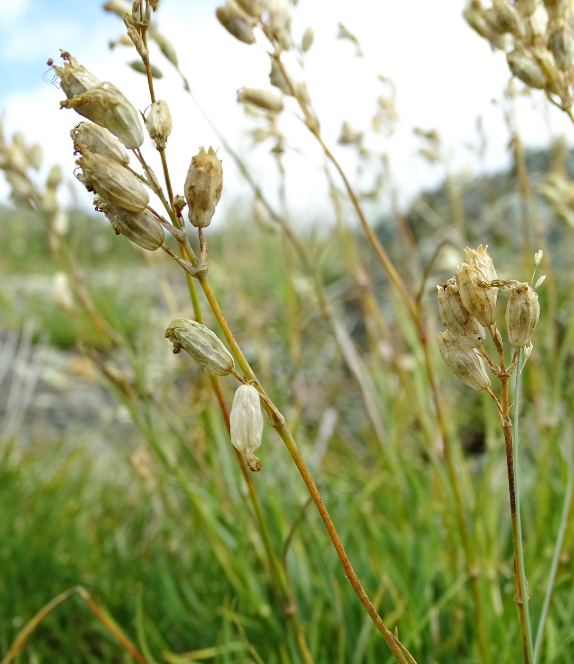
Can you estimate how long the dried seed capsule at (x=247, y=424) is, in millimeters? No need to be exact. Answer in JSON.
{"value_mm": 13}

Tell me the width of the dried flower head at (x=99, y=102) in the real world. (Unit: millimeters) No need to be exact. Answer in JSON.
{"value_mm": 7}

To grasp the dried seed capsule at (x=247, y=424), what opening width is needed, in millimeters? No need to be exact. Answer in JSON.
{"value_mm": 5}

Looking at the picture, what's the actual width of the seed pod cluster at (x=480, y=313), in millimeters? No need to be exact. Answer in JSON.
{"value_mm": 15}

